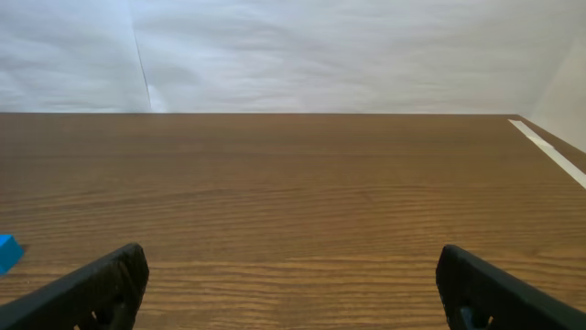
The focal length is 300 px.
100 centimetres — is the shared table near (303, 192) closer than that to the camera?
Yes.
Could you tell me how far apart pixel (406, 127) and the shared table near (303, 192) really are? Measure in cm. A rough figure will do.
Roughly 30 centimetres.
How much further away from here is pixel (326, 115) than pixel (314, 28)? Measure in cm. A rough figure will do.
I'd say 9 centimetres.
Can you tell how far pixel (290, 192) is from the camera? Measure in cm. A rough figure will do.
That's 41 centimetres.
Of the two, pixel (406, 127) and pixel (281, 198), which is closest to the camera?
Pixel (281, 198), I think.
